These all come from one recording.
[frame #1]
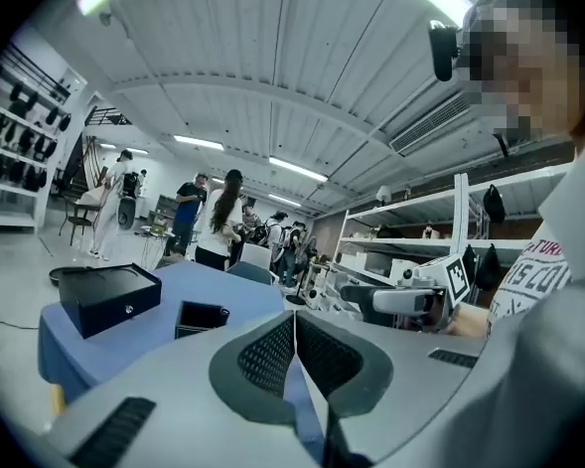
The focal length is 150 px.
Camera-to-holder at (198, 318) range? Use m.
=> 0.26 metres
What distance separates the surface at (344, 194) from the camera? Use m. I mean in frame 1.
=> 3.78 metres
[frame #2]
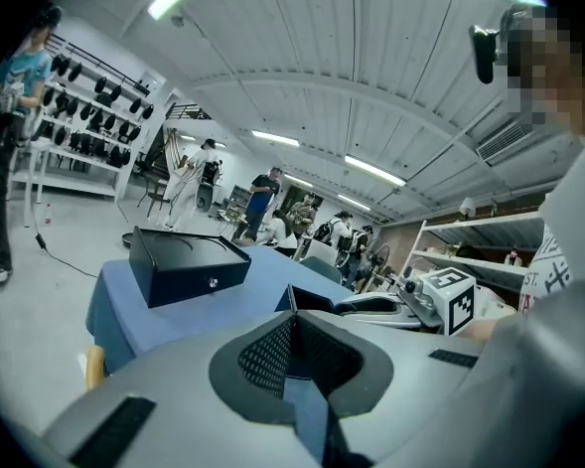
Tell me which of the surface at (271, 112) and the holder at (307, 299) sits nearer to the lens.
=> the holder at (307, 299)
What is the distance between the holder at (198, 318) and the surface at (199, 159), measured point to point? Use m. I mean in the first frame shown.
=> 5.54 metres
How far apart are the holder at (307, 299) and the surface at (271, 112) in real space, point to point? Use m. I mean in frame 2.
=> 3.65 metres
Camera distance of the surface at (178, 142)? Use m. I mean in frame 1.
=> 3.22 metres
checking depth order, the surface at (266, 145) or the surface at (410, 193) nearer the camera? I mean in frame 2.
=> the surface at (410, 193)
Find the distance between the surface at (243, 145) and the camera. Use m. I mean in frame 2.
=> 4.72 metres
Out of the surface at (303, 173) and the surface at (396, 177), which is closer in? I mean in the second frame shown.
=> the surface at (396, 177)
